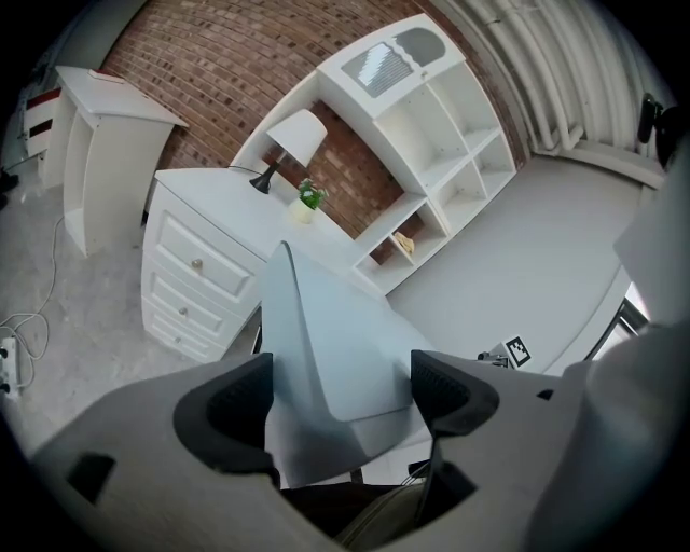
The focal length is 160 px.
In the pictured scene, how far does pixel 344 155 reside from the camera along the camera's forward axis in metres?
0.783

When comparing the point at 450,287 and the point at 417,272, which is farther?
the point at 417,272

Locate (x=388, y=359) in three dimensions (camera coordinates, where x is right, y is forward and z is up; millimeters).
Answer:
(27, 93, -53)

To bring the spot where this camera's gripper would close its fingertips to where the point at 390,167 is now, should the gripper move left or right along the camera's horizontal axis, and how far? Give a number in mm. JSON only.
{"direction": "right", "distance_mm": 231}

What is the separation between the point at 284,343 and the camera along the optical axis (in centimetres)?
8.1

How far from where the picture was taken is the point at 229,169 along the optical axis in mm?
490

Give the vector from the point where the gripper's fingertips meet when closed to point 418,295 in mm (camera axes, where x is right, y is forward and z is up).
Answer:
(539, 1030, -101)

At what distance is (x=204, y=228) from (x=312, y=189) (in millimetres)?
482

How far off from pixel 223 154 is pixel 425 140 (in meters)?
1.144

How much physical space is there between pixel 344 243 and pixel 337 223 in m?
0.137

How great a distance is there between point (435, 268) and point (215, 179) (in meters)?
1.359

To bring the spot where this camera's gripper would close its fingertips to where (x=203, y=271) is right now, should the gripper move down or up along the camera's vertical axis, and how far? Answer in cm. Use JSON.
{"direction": "up", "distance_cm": 6.4}

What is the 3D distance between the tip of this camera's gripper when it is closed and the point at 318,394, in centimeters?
5.6

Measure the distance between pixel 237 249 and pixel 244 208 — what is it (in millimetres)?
165

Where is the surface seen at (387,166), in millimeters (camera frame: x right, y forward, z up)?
(227, 762, 585)

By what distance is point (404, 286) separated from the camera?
4.220ft

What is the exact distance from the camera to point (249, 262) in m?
0.351

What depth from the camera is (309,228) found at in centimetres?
75.9

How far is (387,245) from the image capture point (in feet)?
3.666

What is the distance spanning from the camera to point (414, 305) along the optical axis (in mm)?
1120

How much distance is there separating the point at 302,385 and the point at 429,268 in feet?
4.337

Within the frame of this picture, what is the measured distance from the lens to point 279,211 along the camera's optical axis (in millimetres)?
605

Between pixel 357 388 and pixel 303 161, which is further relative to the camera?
pixel 303 161

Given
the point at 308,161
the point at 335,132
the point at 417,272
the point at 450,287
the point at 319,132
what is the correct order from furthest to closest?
1. the point at 417,272
2. the point at 450,287
3. the point at 335,132
4. the point at 308,161
5. the point at 319,132

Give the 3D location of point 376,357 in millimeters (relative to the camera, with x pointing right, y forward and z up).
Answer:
(18, 88, -48)

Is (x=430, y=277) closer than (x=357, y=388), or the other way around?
(x=357, y=388)

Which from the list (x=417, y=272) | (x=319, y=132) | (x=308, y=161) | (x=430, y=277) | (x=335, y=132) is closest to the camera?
(x=319, y=132)
